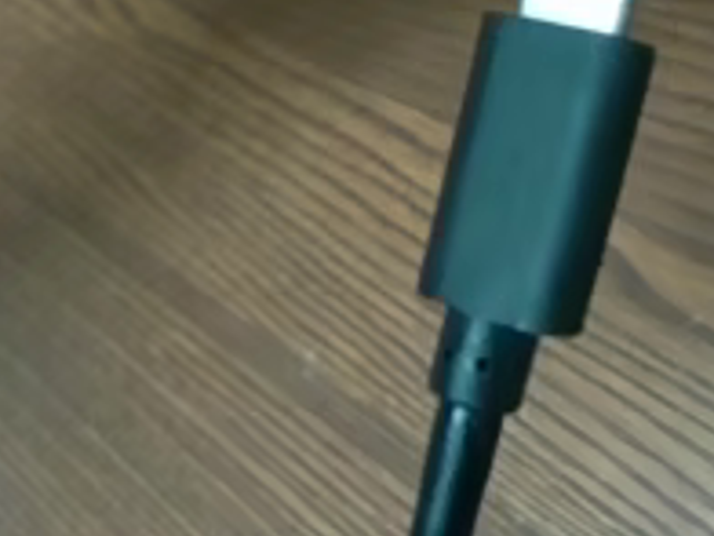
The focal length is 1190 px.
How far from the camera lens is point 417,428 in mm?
295

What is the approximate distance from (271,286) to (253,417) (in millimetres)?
37

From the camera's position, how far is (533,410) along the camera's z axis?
0.925ft

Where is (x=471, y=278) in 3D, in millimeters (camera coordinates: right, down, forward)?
(9, 1, 90)

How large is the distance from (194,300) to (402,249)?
6.6 centimetres

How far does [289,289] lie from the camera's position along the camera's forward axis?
1.074ft

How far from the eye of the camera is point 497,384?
0.091 m

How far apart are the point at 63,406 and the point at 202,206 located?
71 millimetres

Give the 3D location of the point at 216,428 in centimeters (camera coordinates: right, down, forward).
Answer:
(-3.7, 4.3, 32.4)

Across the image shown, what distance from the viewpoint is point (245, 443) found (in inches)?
12.52

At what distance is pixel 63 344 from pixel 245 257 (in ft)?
0.215

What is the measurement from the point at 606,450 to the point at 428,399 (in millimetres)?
48

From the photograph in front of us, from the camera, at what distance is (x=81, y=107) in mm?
392

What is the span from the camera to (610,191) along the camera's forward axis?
0.289 feet

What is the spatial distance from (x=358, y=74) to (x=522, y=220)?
0.259 meters

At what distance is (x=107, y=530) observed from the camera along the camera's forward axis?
330 mm

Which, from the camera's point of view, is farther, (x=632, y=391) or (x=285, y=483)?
(x=285, y=483)

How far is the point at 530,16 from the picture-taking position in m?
0.088

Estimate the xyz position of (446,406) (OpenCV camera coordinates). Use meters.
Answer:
(0.007, 0.011, 0.092)
